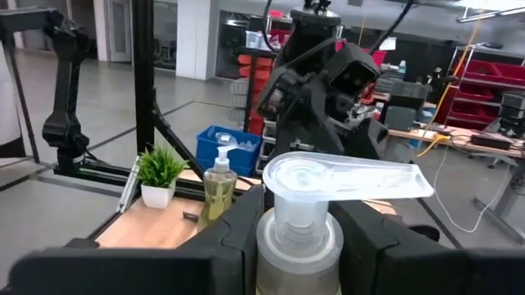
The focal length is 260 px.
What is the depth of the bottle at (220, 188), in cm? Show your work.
Physical span: about 5.3 cm
Opposite edges: (204, 186), (233, 190)
Span in pixels = sqrt((233 - 204)^2 + (190 - 186)^2) = 29 px
Distance = focal length * physical span / span in pixels = 260 * 5.3 / 29 = 47.5 cm
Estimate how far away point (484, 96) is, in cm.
440.4
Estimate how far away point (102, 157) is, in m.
2.60
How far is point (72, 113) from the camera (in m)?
0.69
